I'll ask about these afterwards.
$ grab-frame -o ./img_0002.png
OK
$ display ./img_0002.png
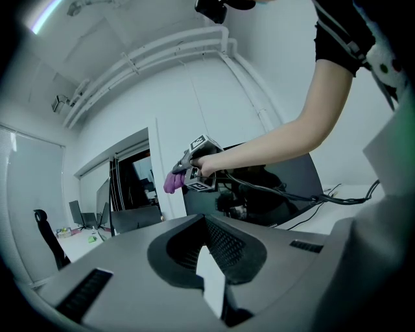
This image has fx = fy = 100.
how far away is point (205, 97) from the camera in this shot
about 36.6 inches
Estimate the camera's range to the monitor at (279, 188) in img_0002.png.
about 13.4 inches
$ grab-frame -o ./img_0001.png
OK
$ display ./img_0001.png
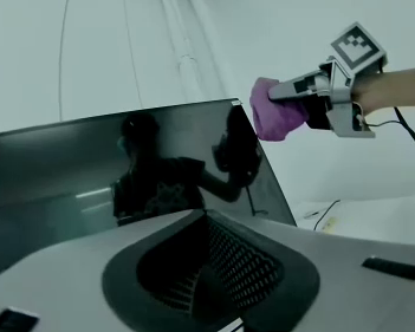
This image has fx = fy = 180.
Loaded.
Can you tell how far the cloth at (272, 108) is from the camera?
about 11.7 inches
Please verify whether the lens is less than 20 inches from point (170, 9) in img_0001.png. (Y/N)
N
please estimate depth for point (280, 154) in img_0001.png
about 37.5 inches
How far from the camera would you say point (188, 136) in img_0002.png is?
about 34.6 inches
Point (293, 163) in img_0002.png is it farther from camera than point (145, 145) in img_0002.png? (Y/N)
N
